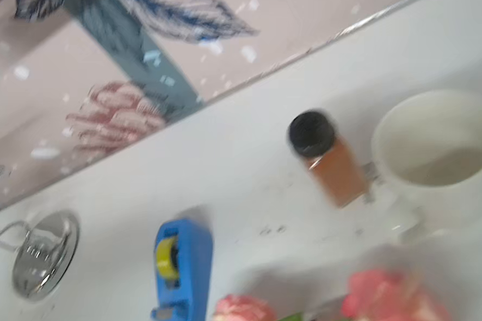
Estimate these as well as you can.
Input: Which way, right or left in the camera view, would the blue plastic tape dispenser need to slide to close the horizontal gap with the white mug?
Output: Right.
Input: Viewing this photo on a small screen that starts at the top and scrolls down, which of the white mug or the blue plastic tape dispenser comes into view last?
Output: The blue plastic tape dispenser.
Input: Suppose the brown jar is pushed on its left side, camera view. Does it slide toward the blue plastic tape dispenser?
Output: No.
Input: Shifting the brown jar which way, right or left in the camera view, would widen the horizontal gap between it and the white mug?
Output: Left.
